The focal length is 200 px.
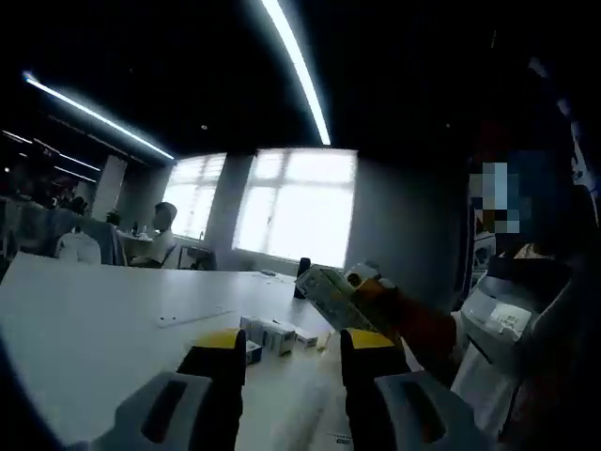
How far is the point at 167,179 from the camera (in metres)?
3.922

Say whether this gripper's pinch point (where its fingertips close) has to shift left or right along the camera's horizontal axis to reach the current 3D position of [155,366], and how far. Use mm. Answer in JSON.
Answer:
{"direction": "left", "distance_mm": 222}

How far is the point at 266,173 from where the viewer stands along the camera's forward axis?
316.0 cm

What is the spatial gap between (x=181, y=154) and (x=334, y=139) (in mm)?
3630

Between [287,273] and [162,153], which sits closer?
[287,273]

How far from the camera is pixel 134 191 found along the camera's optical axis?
13.951ft

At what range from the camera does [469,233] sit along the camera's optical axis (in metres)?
1.748

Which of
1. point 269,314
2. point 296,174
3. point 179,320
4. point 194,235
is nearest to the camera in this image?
point 179,320

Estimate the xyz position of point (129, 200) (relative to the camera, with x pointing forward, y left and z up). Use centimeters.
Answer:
(425.3, 502.8, 113.9)

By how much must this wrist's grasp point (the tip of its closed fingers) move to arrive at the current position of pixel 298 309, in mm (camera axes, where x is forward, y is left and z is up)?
(675, -2, -245)

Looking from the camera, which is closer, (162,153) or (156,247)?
(156,247)

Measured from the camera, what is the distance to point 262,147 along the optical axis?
321.6 centimetres

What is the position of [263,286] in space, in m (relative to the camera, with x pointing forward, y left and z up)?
(1.187, 0.214, -0.288)

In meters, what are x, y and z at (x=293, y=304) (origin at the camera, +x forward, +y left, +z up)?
(0.864, 0.022, -0.296)

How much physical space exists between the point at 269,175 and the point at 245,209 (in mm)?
690

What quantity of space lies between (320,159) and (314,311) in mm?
2604

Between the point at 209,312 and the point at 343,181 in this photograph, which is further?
the point at 343,181

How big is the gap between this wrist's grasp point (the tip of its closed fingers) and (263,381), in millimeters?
238

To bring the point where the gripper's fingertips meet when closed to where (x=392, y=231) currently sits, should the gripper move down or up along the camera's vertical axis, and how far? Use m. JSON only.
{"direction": "up", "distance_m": 0.145}

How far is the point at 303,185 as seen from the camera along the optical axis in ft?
9.554

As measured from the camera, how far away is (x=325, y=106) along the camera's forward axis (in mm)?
2183

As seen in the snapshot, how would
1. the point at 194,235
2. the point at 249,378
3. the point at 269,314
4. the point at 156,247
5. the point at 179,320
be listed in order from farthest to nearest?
the point at 194,235
the point at 156,247
the point at 269,314
the point at 179,320
the point at 249,378

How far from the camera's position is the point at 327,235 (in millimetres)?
2683

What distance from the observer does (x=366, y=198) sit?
255.2 cm

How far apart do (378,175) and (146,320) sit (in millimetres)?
2863

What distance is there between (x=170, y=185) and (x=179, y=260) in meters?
2.225

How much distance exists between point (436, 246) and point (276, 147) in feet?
9.427
